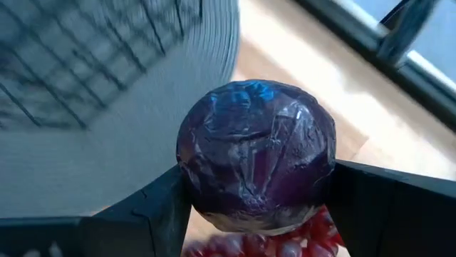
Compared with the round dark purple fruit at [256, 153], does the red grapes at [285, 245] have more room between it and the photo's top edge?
yes
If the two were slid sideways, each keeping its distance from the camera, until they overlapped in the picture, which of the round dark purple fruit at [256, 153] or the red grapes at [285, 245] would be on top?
the round dark purple fruit
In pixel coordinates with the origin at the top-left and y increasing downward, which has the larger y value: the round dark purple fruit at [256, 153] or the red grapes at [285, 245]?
the red grapes
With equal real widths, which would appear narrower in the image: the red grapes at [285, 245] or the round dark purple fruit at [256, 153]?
the red grapes
